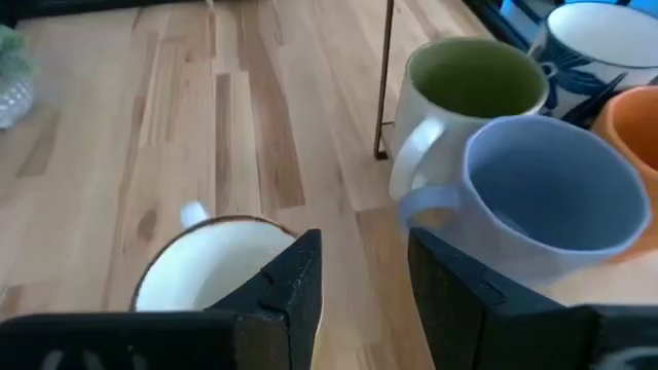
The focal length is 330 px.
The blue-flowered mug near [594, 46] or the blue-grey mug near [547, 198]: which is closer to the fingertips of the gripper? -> blue-grey mug
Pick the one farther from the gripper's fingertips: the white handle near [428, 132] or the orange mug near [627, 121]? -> orange mug
